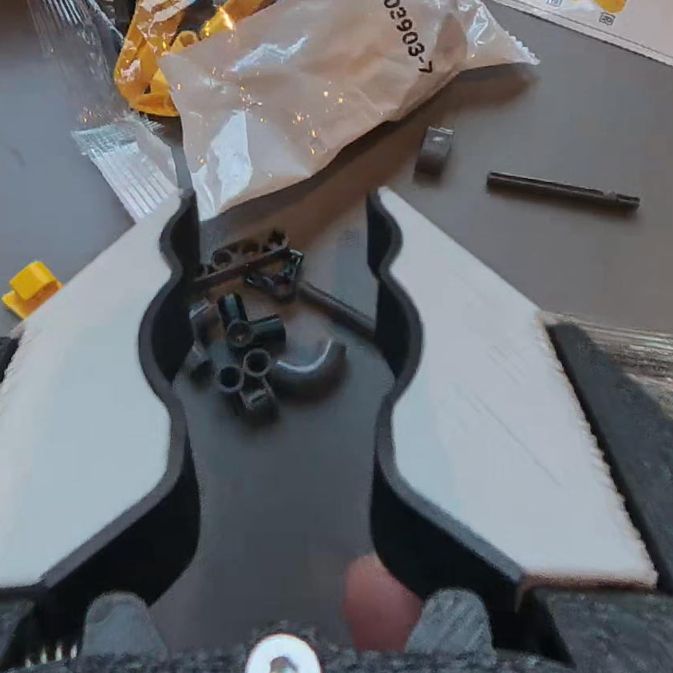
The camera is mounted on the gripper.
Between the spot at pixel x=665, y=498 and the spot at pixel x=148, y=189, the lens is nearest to the spot at pixel x=665, y=498.
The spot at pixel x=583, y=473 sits 7.8 cm from the camera.
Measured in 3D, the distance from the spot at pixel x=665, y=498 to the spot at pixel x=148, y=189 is 14.1 cm.
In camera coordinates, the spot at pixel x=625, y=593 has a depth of 6.8 cm.
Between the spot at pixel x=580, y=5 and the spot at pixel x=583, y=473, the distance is 19.8 cm.
